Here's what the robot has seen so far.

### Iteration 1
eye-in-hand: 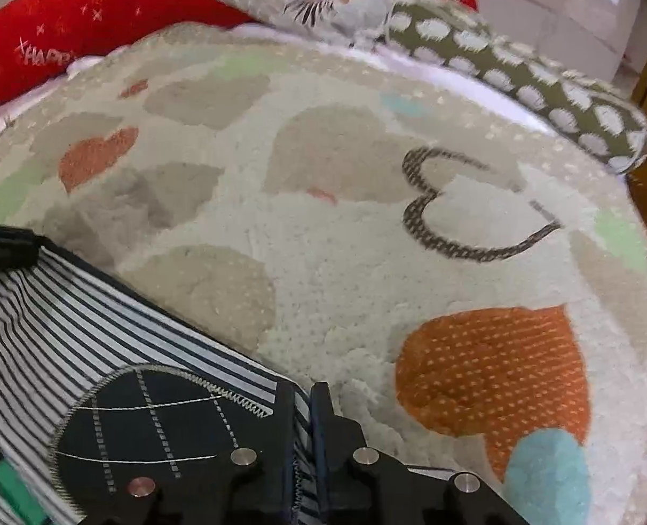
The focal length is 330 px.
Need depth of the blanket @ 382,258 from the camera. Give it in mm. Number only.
175
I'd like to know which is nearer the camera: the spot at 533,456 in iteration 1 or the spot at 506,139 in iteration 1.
spot at 533,456 in iteration 1
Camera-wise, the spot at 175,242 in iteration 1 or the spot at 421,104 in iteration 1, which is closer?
spot at 175,242 in iteration 1

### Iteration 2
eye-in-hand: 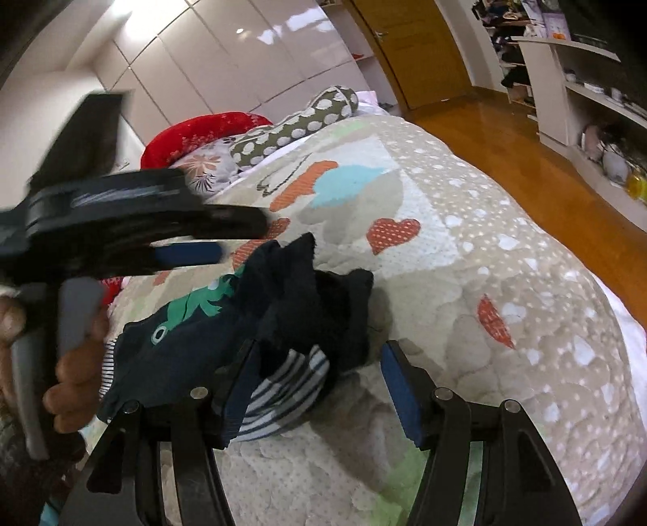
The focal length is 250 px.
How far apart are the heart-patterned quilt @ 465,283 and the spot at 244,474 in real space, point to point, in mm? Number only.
176

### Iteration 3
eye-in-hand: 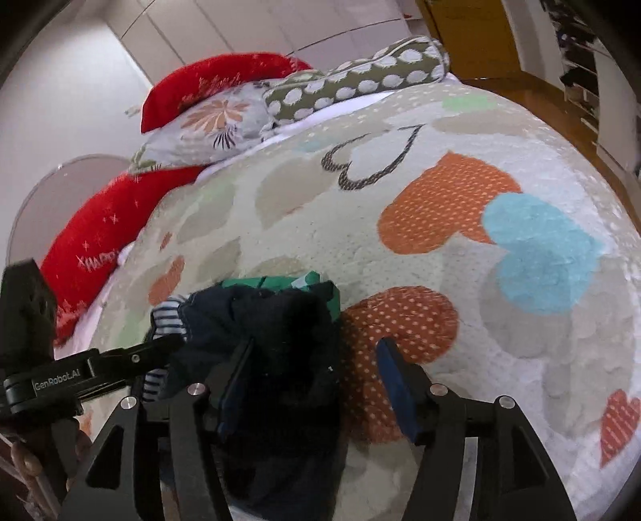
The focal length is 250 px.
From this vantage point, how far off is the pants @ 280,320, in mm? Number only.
105
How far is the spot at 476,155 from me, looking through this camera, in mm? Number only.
160
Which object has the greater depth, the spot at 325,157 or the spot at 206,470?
spot at 325,157
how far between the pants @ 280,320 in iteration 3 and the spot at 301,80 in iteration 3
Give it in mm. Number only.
522
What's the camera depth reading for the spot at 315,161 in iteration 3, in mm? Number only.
280
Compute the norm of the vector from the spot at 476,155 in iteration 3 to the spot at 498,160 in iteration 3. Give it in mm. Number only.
21
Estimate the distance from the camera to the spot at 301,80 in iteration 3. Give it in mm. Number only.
399
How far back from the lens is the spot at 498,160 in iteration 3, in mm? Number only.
146
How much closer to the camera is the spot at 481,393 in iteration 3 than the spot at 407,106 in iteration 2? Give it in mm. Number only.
1994
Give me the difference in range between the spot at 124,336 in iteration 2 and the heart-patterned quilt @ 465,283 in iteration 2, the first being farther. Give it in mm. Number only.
130
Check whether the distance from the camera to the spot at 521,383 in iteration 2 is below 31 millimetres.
No.
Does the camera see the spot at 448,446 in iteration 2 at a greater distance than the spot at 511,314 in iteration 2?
No.
